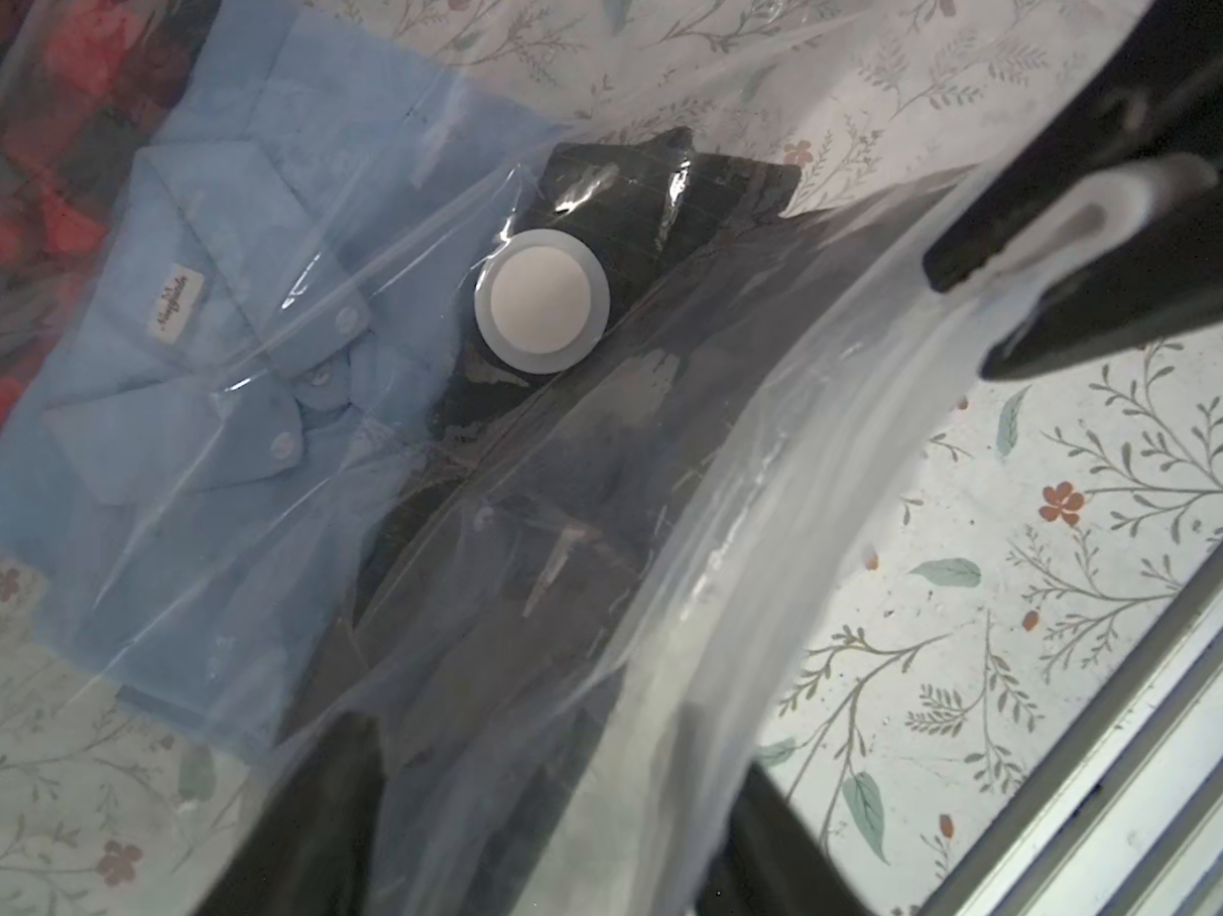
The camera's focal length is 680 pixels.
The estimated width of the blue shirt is 7 in.
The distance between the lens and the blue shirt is 12 in.
